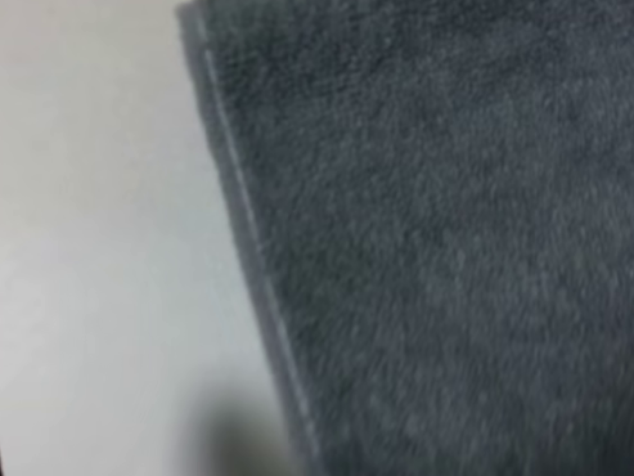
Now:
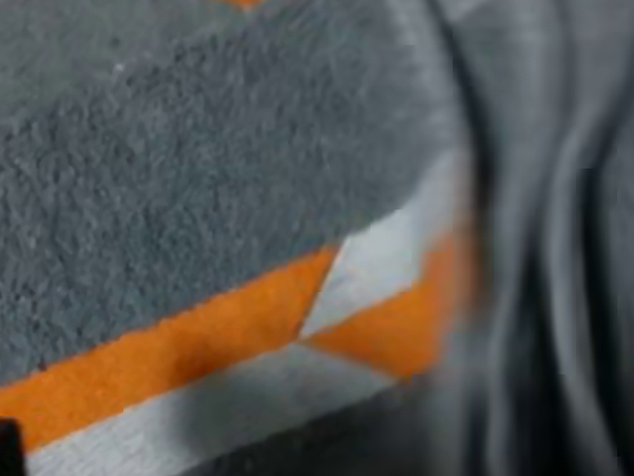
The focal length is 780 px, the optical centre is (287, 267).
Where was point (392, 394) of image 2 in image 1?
out of view
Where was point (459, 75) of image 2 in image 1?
out of view
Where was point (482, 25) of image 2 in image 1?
out of view
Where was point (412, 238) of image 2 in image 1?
out of view
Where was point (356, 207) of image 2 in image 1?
out of view
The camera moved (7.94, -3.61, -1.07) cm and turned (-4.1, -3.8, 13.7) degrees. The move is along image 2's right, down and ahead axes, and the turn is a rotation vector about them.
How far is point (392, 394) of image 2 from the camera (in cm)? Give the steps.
Same point in image 1: out of view, so can't triangulate
Estimated depth: about 15.4 cm
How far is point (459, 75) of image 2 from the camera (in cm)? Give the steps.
Same point in image 1: out of view, so can't triangulate
Estimated depth: about 15.6 cm
